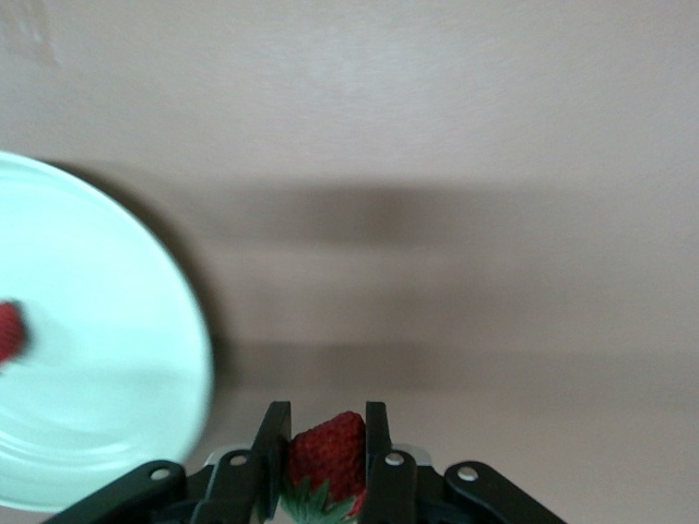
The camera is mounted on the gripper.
which of the red strawberry at 324,454 and the plate at 97,370 does the camera see from farther away
The plate
